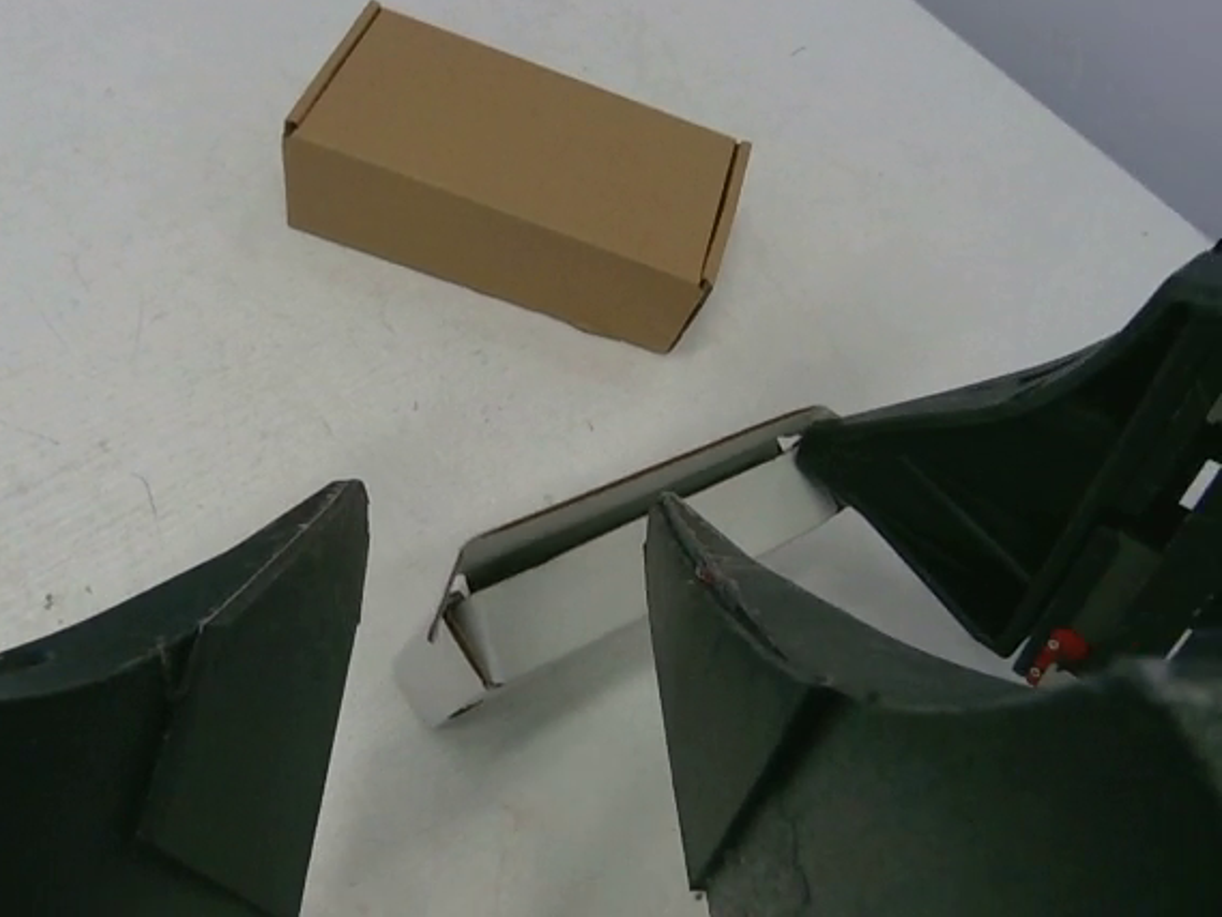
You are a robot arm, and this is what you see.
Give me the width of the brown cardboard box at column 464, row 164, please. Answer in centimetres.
10.3
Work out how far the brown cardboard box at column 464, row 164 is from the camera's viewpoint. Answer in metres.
0.337
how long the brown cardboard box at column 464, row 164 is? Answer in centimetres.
18.0
